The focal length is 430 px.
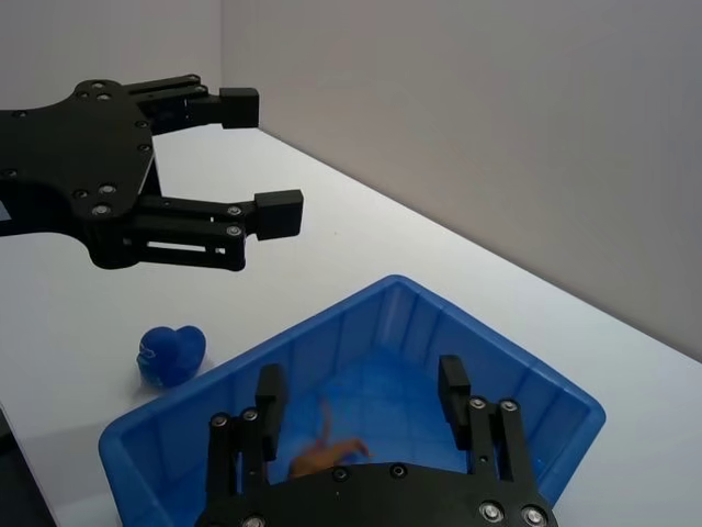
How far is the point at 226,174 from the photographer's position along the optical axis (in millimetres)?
626

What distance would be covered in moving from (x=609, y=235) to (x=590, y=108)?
13.1cm

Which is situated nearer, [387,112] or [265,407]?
[265,407]

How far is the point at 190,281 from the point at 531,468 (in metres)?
0.366

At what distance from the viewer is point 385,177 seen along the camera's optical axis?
63.4cm

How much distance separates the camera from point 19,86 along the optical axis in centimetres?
60.7

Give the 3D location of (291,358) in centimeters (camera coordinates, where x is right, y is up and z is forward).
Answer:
(-3.7, -6.2, 28.2)

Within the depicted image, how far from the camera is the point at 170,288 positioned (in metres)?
0.410

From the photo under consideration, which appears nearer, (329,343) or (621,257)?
(329,343)

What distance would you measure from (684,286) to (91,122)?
500 mm

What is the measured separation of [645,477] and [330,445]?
0.229 meters

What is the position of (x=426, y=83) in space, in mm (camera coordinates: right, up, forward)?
(97, 225, 538)

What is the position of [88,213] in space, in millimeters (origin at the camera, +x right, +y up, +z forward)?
(-79, 15, 131)

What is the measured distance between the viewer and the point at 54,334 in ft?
1.134

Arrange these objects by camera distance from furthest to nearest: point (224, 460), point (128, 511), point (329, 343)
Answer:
point (329, 343)
point (128, 511)
point (224, 460)

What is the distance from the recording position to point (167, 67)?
739 millimetres

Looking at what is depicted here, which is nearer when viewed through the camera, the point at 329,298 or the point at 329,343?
the point at 329,343

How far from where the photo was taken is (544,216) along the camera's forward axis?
490 millimetres

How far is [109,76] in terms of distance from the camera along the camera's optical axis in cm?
67.8

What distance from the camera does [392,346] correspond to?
371 millimetres

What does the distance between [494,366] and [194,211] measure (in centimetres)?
23.9

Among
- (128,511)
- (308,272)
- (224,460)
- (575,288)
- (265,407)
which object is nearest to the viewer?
(224,460)

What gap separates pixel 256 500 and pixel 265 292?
325 millimetres
